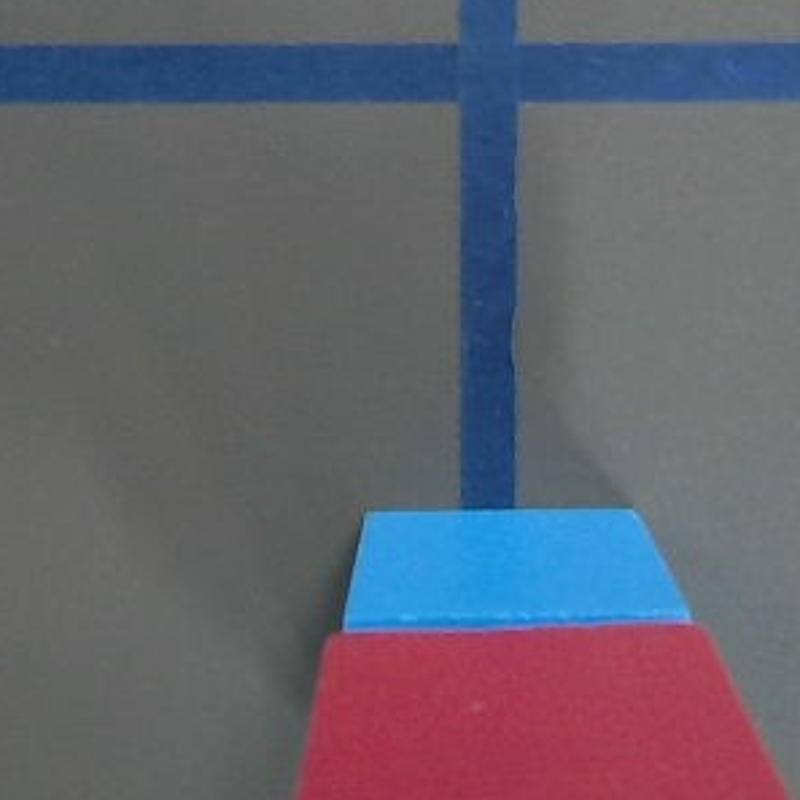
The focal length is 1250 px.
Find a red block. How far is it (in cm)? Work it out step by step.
Pixel: (575, 744)
Edge pixels: (308, 746), (760, 746)
Apparent span = 760 - 308 = 452 px
Actual span ≈ 5.1 cm
Depth = focal length × actual span / apparent span = 1250 × 5.1 / 452 = 14.1 cm
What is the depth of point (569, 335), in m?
0.221
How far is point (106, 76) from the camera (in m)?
0.218
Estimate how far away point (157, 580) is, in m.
0.225
